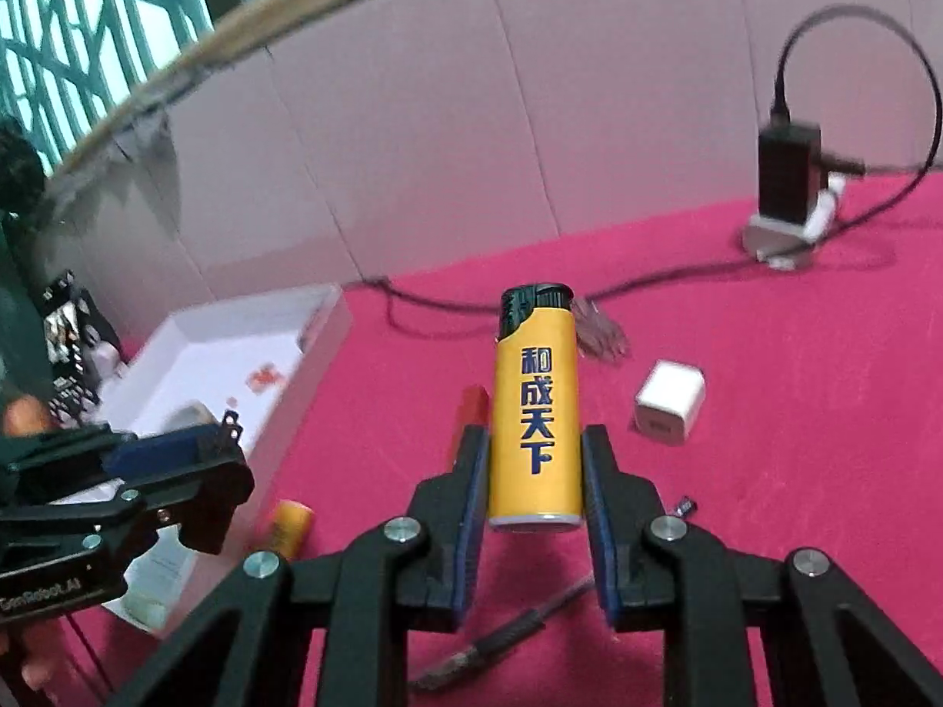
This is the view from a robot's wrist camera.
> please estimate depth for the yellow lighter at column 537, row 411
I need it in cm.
Around 12.1 cm.
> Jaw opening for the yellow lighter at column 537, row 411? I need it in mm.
Around 23 mm.
